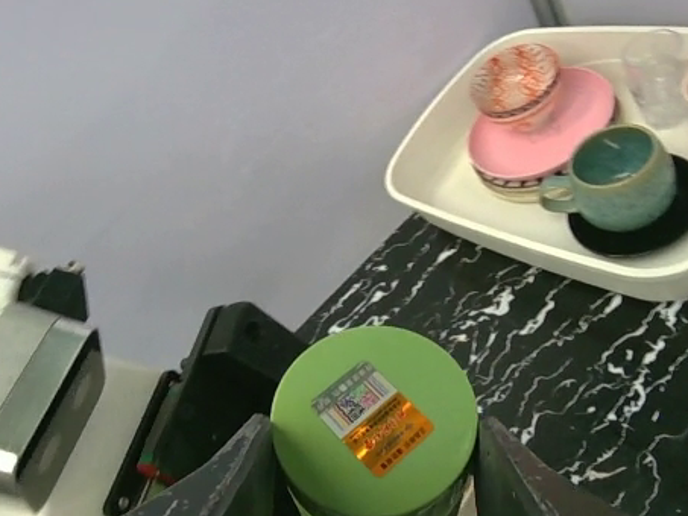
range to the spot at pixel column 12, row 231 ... 25.6 inches
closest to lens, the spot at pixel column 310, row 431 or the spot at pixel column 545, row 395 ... the spot at pixel column 310, row 431
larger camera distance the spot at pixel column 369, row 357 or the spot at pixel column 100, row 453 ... the spot at pixel column 100, row 453
